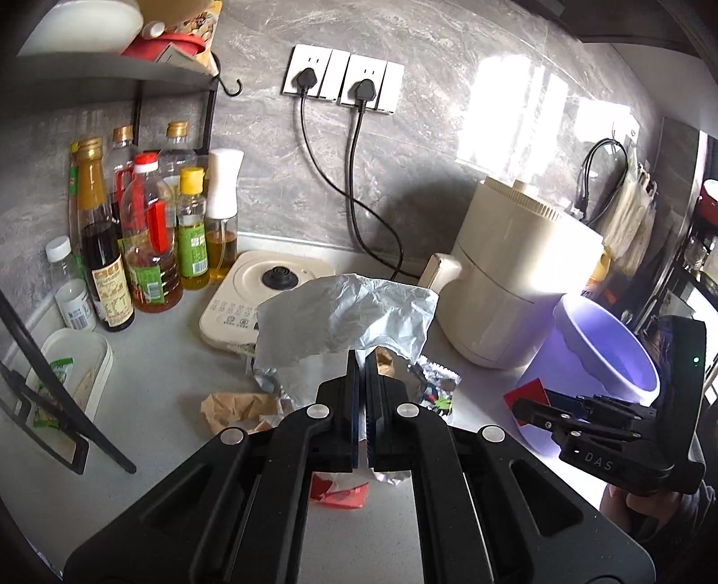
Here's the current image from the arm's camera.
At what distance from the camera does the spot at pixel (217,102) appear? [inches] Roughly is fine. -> 13
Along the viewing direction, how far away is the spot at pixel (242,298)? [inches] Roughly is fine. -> 14
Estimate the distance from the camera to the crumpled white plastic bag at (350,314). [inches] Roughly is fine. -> 5
